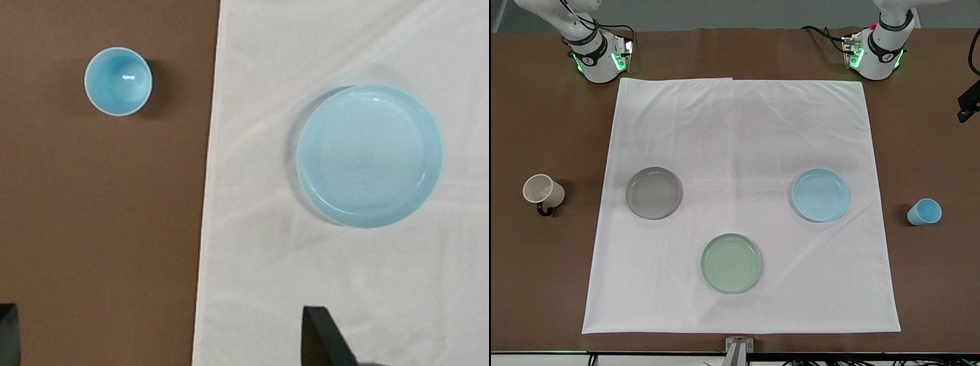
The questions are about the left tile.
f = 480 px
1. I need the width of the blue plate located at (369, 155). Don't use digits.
Nineteen centimetres.
